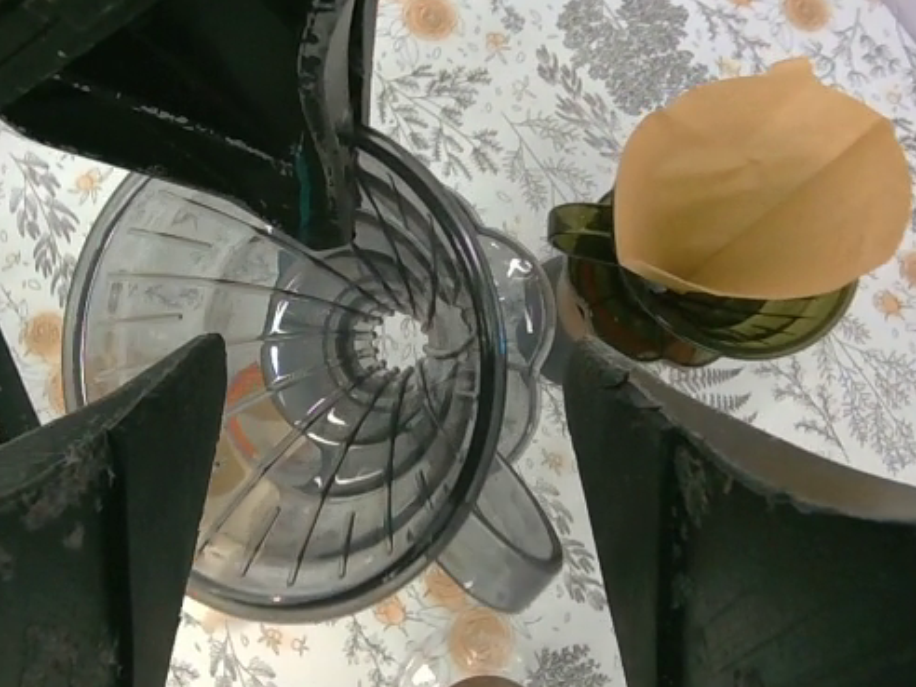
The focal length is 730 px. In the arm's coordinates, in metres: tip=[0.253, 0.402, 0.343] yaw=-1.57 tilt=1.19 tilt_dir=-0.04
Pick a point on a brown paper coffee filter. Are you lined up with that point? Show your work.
Brown paper coffee filter: pixel (760, 181)
Where the gripper would land, going straight down: (373, 388)
Error right in the image ≈ 0.171 m
Error up in the image ≈ 0.099 m
Image right, in the arm's axes = (cos(yaw), sin(yaw)) = (cos(-1.57), sin(-1.57)) = (0.001, -1.000)
Image up, in the arm's axes = (-sin(yaw), cos(yaw)) = (1.000, 0.001)
Move = error right × image right + error up × image up = 0.171 × (0.001, -1.000) + 0.099 × (1.000, 0.001) = (0.099, -0.171) m
New position = tip + move = (0.253, 0.402) + (0.099, -0.171) = (0.352, 0.231) m
Distance to move = √(0.099² + (-0.171)²) = 0.198 m
Lined up (within 0.02 m)? 0.198 ≥ 0.02, so no
